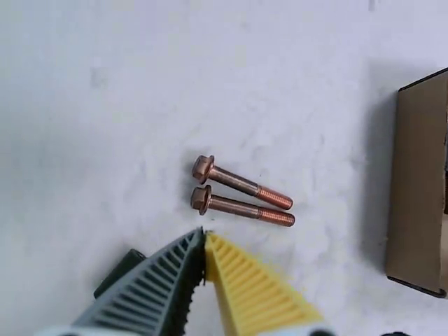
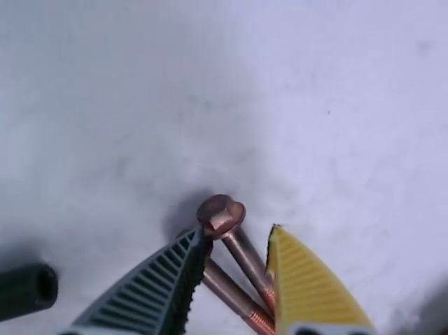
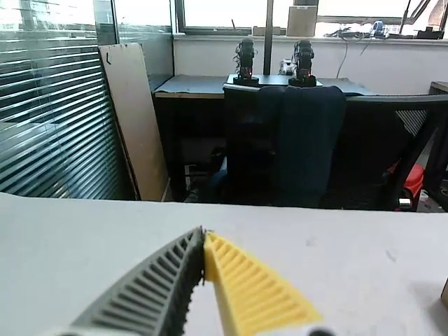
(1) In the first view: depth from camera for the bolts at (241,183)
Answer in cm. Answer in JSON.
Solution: {"estimate_cm": 21.7}
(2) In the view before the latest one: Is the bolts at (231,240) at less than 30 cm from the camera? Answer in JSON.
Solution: {"estimate": true}
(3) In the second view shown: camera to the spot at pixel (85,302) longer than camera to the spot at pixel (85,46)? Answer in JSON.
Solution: {"estimate": true}
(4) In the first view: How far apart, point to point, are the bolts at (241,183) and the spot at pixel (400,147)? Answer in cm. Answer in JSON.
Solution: {"estimate_cm": 13.1}
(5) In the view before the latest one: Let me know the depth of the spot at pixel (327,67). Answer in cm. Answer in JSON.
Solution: {"estimate_cm": 13.1}
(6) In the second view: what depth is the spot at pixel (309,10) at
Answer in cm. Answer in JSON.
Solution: {"estimate_cm": 12.4}
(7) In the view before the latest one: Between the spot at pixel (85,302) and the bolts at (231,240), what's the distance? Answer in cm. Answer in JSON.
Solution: {"estimate_cm": 7.3}
